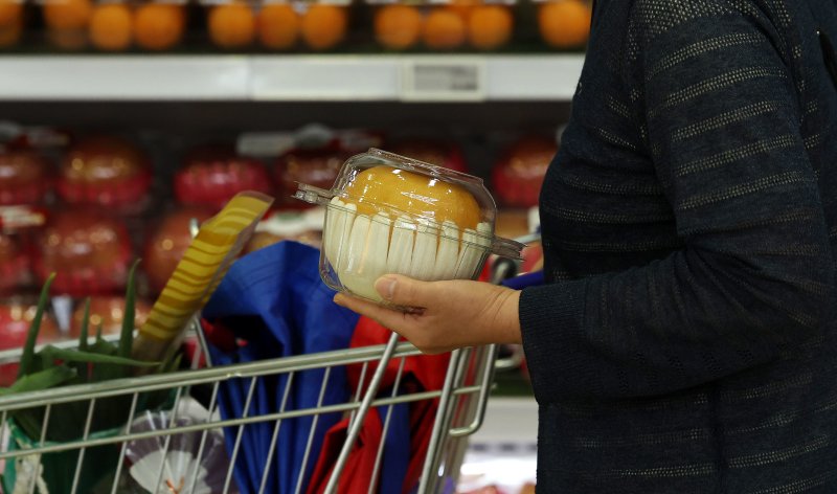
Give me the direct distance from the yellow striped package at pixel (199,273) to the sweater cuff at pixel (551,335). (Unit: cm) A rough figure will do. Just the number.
34
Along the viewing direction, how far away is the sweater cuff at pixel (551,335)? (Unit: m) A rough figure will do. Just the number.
1.08
